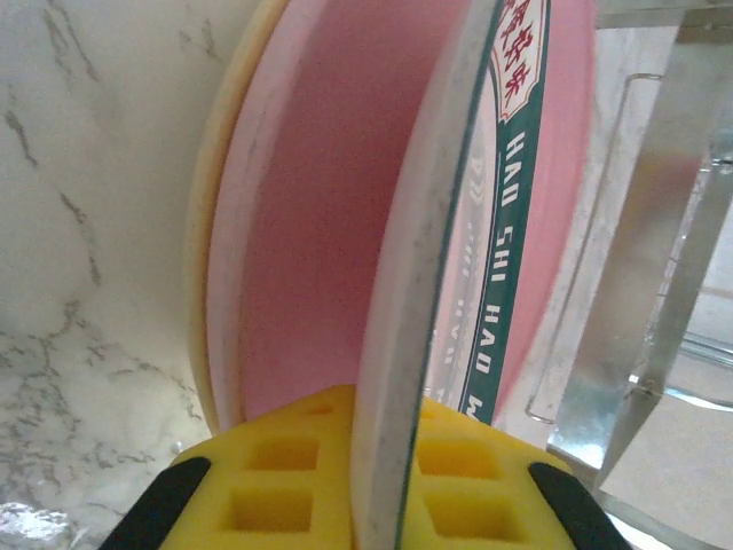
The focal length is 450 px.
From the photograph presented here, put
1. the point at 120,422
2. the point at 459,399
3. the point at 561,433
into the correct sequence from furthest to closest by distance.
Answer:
the point at 561,433, the point at 459,399, the point at 120,422

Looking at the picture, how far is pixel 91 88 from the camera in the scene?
0.274 feet

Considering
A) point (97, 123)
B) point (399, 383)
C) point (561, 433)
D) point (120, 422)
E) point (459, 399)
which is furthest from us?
point (561, 433)

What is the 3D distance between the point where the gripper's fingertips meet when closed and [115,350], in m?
0.059

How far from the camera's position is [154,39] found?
8.9cm

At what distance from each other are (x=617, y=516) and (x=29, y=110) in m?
0.291

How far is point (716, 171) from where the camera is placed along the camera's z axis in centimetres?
50.6

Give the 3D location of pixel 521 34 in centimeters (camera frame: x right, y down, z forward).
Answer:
(5.0, -7.7, 14.3)

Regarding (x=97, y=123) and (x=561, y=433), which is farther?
(x=561, y=433)

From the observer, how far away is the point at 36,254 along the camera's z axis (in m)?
0.084

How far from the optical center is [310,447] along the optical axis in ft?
0.230

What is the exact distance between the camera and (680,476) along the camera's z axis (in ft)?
2.389

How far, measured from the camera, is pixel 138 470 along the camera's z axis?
113mm

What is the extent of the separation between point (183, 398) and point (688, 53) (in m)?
0.282

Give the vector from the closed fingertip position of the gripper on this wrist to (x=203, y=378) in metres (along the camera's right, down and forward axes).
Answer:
(-0.038, -0.005, 0.008)

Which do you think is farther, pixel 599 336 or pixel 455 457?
pixel 599 336

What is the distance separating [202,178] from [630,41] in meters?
0.335

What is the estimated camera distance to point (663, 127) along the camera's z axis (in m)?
0.234

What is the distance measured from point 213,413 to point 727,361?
38.38 inches

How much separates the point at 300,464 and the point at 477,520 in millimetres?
29

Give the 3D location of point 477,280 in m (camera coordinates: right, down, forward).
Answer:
(0.048, 0.003, 0.194)

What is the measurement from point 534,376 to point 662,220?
140mm

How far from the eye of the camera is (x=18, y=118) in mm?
77

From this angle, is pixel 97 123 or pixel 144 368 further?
pixel 144 368

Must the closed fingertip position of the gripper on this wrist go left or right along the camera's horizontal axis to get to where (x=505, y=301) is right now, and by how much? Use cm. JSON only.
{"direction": "right", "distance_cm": 6.0}

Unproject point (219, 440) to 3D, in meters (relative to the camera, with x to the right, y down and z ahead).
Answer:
(-0.023, 0.027, 0.071)

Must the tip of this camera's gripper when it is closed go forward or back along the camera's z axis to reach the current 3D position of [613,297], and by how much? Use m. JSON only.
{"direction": "forward", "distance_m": 0.152}
